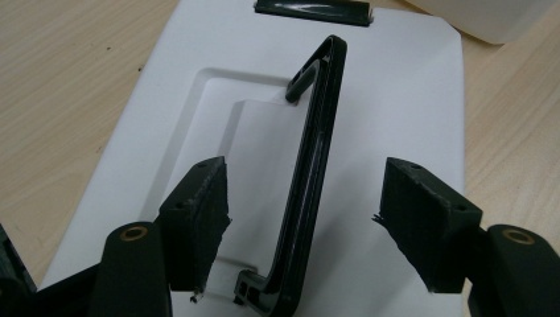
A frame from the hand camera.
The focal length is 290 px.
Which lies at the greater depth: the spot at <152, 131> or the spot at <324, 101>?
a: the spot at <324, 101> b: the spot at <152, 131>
b
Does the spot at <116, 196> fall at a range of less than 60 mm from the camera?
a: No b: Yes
a
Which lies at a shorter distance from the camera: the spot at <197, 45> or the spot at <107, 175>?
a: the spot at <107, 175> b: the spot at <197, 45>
a
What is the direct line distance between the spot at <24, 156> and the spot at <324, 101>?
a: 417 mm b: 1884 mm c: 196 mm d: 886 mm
c
